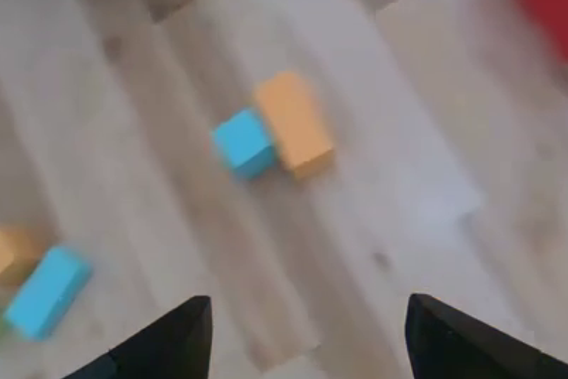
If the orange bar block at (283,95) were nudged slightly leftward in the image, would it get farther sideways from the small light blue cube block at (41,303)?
no
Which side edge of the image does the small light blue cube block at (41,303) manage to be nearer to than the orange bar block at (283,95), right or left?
left
